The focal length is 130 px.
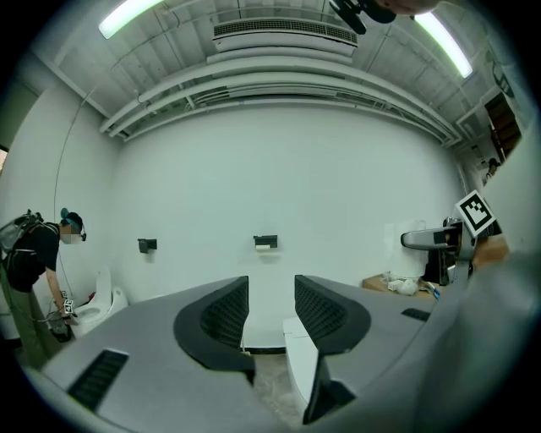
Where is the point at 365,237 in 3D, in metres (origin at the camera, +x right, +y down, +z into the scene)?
(0.865, 0.201, 1.009)

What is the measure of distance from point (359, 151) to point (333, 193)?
25.26 inches

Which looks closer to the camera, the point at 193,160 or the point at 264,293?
the point at 264,293

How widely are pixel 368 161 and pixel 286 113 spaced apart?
3.460 feet

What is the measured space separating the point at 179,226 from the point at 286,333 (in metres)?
1.238

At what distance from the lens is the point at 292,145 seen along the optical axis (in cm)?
114.2

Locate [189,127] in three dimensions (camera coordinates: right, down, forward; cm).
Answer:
(-98.5, -106.6, 120.4)

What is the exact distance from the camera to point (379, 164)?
1.121 m

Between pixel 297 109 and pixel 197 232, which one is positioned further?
pixel 297 109

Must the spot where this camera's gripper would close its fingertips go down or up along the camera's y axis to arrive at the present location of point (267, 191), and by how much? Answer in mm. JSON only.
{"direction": "up", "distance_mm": 256}

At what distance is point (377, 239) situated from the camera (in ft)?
3.291

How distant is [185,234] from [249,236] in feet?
1.985

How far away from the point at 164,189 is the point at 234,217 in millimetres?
867

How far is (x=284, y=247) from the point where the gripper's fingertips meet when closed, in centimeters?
92.2

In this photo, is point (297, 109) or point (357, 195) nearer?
point (357, 195)

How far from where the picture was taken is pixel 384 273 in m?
0.938

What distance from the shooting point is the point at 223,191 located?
107.7 cm

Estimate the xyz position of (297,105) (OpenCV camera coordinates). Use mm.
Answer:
(308, -1320, 1231)

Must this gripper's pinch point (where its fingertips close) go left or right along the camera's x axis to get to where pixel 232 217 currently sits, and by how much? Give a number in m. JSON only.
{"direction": "left", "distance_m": 0.338}

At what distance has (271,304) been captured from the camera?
939 mm

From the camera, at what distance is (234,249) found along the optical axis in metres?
1.006

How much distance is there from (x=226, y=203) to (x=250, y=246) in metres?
0.423

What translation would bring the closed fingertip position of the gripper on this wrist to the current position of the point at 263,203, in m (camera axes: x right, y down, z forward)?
(-0.075, -0.153, 0.946)

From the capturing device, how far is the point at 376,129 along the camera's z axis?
1194 millimetres

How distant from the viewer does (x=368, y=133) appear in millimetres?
1182
